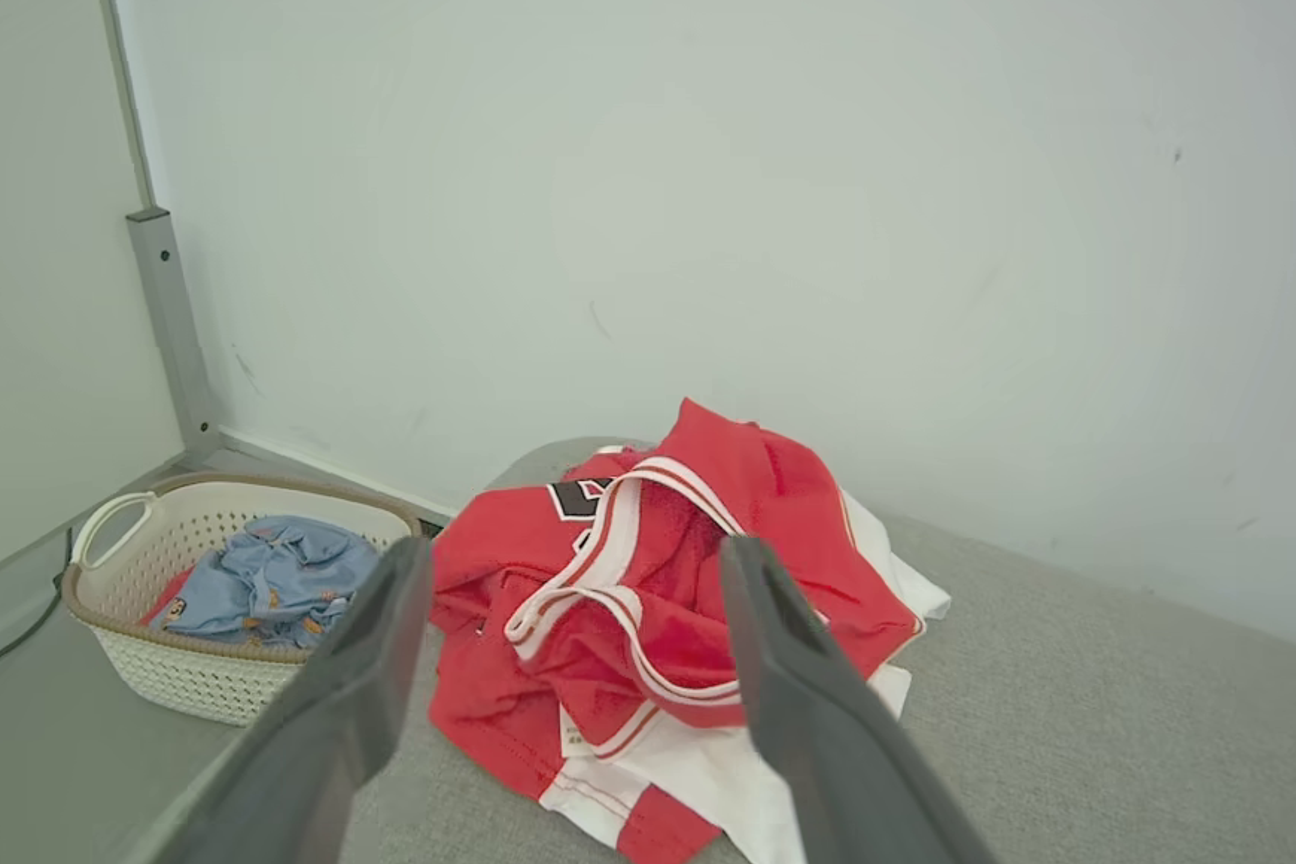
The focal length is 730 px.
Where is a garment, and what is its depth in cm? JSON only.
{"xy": [586, 700], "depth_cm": 28.1}
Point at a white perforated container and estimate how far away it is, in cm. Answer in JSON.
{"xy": [207, 678], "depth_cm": 62.8}
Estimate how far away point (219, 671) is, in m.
0.617
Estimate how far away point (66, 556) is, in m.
0.798
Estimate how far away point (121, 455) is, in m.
0.833
